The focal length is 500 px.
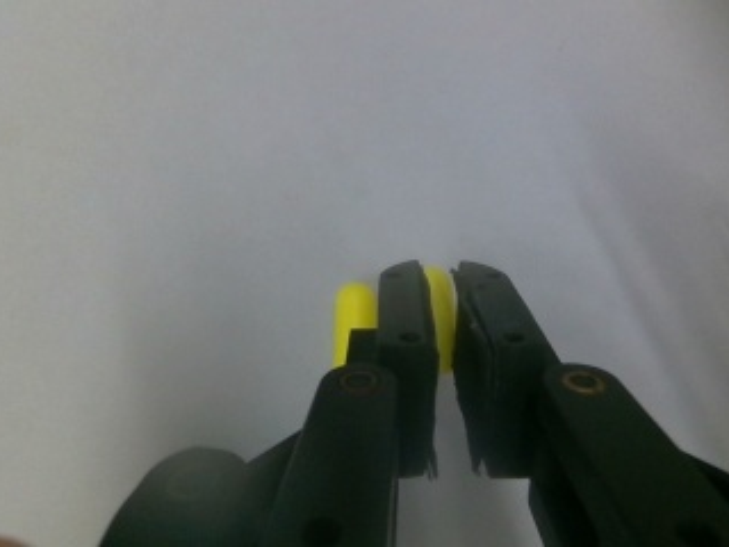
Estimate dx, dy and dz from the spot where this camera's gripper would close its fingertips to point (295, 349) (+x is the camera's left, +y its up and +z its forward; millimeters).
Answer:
(34, -14, 23)

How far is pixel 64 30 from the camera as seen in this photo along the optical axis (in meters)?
0.171

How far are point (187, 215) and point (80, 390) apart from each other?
2.21 inches

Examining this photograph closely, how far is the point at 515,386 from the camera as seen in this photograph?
73 mm

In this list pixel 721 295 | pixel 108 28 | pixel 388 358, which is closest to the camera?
pixel 388 358

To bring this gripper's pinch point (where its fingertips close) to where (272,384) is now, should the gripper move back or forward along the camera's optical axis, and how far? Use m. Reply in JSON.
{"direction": "forward", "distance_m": 0.021}

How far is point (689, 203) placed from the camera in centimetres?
12.9

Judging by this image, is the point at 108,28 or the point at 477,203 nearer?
the point at 477,203

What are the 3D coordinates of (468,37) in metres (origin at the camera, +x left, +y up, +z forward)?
(-0.032, 0.073, 0.151)

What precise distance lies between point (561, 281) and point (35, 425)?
0.147m

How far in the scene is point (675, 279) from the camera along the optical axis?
0.410 feet

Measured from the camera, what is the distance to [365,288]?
0.123 m

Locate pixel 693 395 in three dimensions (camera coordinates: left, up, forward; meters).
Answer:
(-0.082, -0.030, 0.118)

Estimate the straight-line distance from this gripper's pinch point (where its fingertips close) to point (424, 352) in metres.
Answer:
0.036

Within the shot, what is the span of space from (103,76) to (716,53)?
0.190 meters

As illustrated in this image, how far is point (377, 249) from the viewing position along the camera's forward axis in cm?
13.8

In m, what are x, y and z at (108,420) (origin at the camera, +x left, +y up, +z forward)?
(0.068, -0.039, 0.136)

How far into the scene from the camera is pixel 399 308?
86mm

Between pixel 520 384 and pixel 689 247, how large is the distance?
8.6cm

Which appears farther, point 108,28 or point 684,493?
point 108,28

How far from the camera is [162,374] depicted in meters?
0.137

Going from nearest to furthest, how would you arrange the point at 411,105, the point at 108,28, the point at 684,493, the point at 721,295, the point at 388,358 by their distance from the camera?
1. the point at 684,493
2. the point at 388,358
3. the point at 721,295
4. the point at 411,105
5. the point at 108,28

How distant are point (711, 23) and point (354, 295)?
0.451 feet

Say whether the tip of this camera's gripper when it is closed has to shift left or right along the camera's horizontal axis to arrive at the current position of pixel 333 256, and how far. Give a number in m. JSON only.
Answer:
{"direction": "left", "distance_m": 0.024}

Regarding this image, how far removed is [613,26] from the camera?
146mm

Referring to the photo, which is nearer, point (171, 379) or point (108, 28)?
point (171, 379)

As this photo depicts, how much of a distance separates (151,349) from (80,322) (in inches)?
0.91
